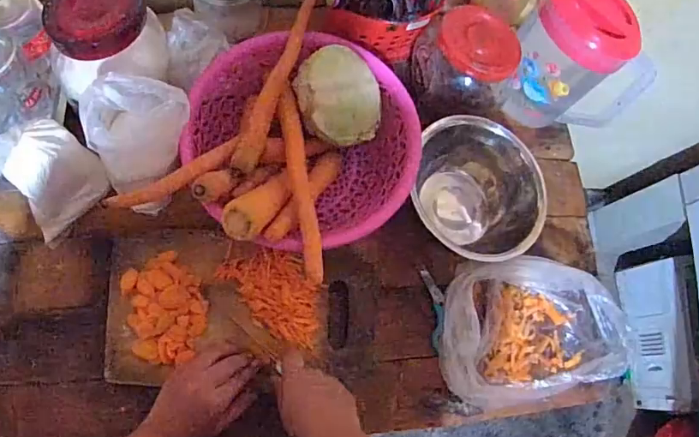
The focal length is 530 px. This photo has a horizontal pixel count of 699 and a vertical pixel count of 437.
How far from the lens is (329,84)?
575 mm

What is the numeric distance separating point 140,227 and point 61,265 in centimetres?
10.5

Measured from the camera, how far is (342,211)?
64.1 centimetres

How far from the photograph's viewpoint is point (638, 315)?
1.576 metres

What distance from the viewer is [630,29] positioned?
552 mm

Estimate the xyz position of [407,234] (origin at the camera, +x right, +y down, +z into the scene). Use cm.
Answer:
(7.0, 1.8, 63.4)

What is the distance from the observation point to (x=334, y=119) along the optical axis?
0.574 m

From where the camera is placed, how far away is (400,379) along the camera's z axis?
1.977ft

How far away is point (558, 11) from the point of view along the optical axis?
54.7 cm

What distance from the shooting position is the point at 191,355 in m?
0.535

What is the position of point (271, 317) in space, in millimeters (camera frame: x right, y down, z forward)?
(-84, 107, 562)

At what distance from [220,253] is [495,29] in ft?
1.398

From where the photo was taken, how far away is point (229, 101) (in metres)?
0.634

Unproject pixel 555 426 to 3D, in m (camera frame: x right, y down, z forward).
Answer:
(0.675, 0.619, 1.495)

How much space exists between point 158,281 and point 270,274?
123 millimetres
